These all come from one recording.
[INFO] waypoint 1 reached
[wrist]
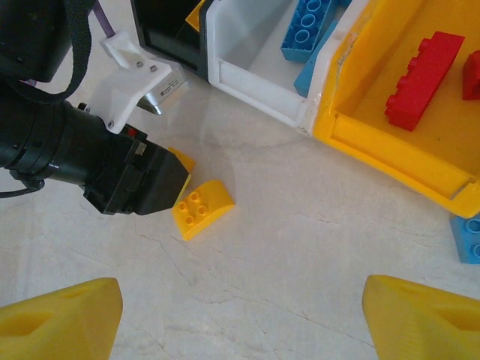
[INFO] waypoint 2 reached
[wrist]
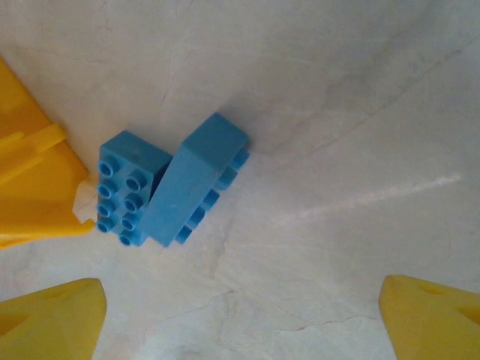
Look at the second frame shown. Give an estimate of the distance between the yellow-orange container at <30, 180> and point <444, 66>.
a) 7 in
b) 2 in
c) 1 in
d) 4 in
a
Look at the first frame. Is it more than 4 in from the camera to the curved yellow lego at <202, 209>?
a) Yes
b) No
a
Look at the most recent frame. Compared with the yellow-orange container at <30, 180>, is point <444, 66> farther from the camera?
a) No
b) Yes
a
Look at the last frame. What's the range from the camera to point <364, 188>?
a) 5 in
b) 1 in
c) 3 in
a
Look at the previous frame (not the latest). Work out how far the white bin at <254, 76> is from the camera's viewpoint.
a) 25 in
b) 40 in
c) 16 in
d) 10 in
d
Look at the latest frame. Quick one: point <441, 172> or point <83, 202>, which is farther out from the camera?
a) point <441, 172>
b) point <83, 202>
b
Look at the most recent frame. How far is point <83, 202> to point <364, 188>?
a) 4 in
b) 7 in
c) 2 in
b
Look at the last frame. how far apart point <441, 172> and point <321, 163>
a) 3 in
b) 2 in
b
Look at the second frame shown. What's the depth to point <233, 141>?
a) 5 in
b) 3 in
a
